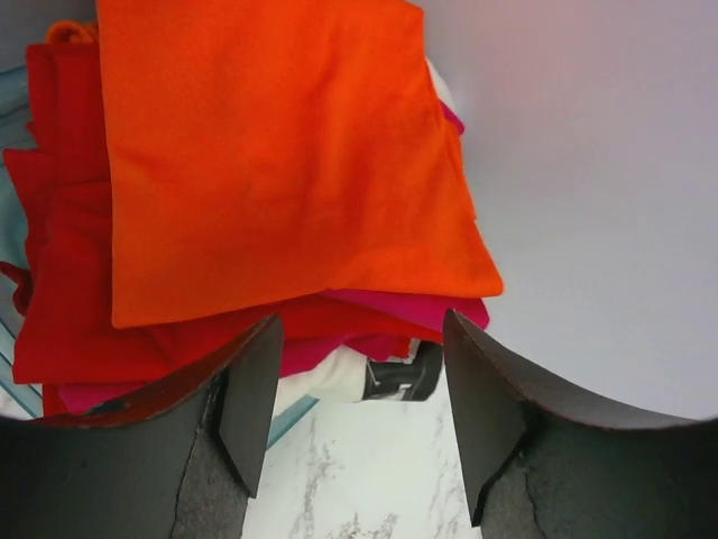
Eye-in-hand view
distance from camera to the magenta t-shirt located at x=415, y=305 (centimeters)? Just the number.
24.8
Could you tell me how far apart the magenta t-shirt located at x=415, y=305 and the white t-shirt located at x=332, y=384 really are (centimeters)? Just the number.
7.7
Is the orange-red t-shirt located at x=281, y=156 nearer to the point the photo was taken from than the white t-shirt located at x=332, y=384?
yes
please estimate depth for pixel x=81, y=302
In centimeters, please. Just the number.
21.7
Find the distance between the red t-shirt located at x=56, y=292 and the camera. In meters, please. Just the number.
0.213
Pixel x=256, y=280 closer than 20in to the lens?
yes
